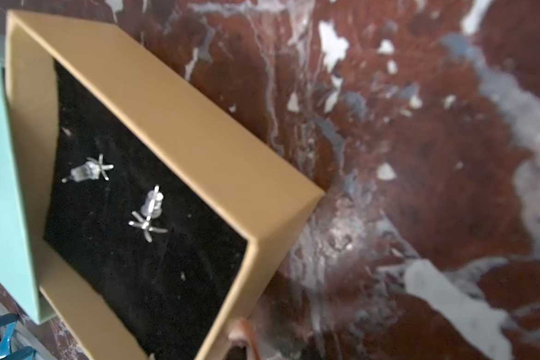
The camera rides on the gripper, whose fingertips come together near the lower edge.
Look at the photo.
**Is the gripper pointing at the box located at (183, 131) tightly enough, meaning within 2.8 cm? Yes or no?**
No

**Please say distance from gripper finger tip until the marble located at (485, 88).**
8.6 cm

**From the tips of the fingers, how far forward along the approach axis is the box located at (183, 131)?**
1.1 cm

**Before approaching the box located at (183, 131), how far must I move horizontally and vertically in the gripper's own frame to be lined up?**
2.2 cm left, then 6.4 cm up

